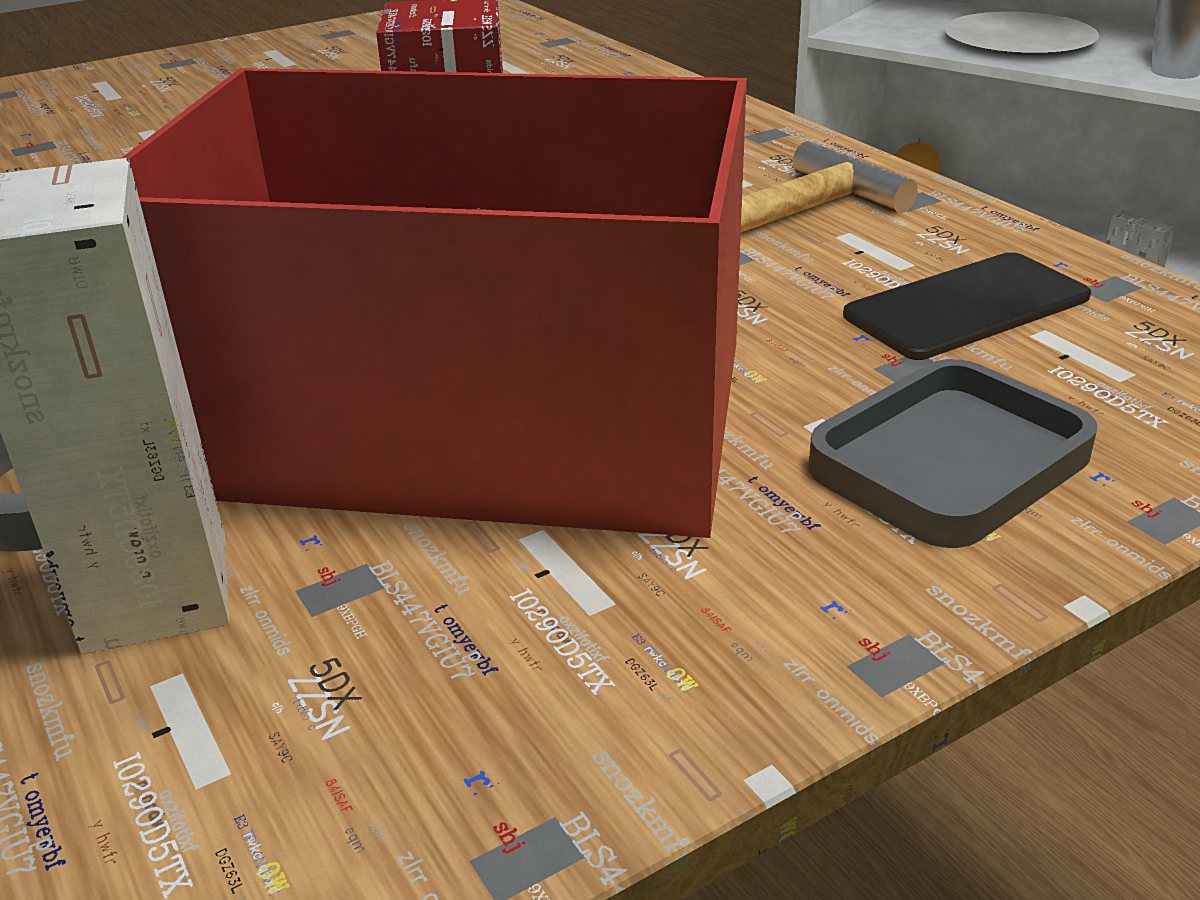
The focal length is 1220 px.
Check the photo: how much farther is pixel [983, 274] than the tray at [951, 451] (millimeters)?
Answer: 165 mm.
What's the distance from my viewpoint to the box at [103, 411] (millimeters)?
Answer: 493 mm.
Can you see whether the phone at [965, 305] or pixel [1028, 703] is farther from the camera?
Answer: Pixel [1028, 703].
Is the camera closer to pixel [516, 617] than to pixel [1017, 148]? Write 1 for yes and 0 for no.
Answer: 1
How far into the scene is pixel [9, 479], counting from the camera (millimeters)?
Answer: 673 mm.
Work out how far pixel [416, 371] is from the camera's viewpoint. Use millimeters.
Answer: 583 mm.
